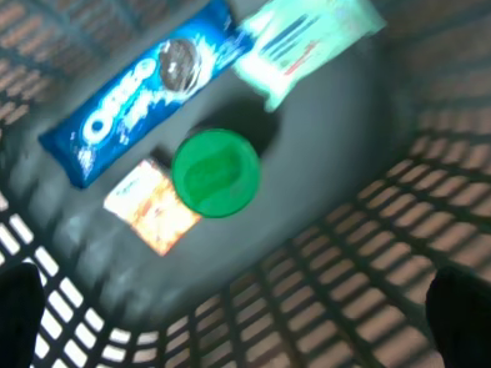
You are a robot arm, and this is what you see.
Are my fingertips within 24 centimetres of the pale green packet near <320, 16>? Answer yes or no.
No
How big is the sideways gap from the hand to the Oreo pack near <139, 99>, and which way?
Left 0.080 metres
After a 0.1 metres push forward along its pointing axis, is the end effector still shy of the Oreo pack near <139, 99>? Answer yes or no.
Yes
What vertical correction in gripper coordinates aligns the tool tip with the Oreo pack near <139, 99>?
Down 0.047 metres
